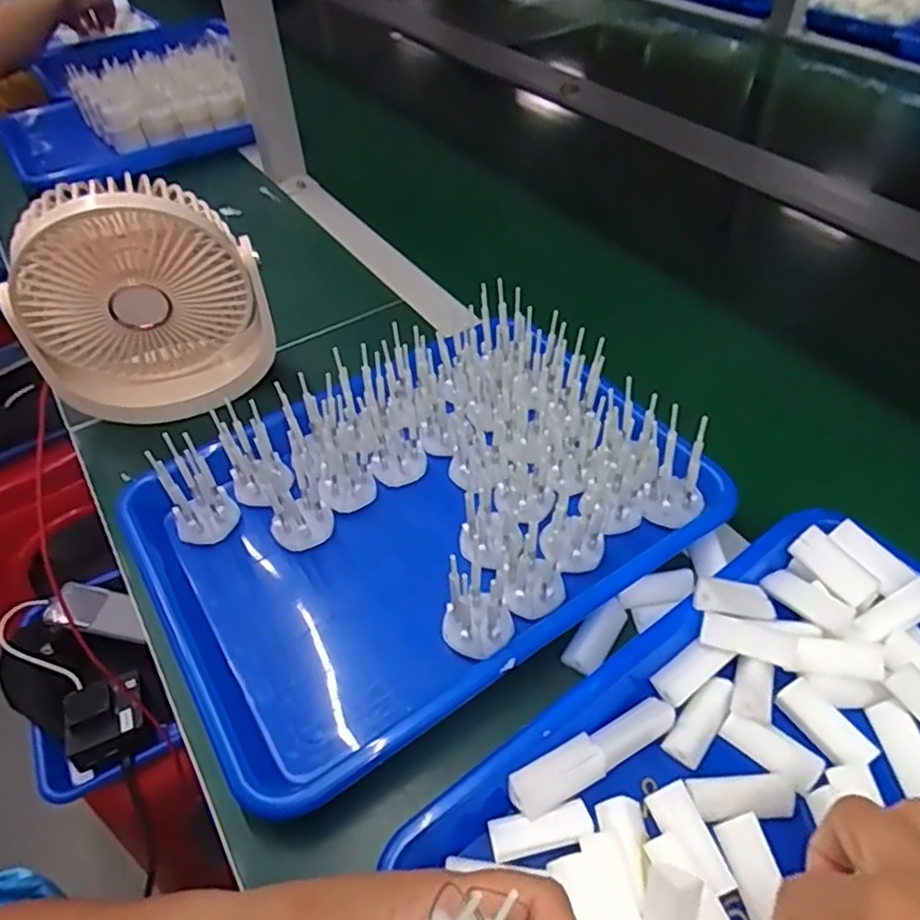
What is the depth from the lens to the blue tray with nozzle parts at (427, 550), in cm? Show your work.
Opposite edges: (220, 761), (707, 420)
Physical size across the line of sight: about 37.7 cm
Size in the image = sqrt((707 - 220)^2 + (761 - 420)^2) = 595 px
Focal length: about 650 px
Distance = focal length * physical size / size in the image = 650 * 37.7 / 595 = 41.2 cm
